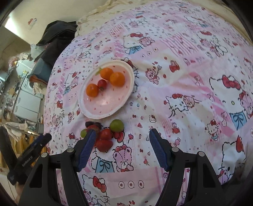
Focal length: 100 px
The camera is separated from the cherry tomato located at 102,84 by 28.7 cm.
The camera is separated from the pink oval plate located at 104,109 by 27.4 cm.
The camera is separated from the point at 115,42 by 35.4 cm.
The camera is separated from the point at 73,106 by 33.7 cm.
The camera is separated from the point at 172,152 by 6.5 cm.
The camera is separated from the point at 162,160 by 6.5 cm.
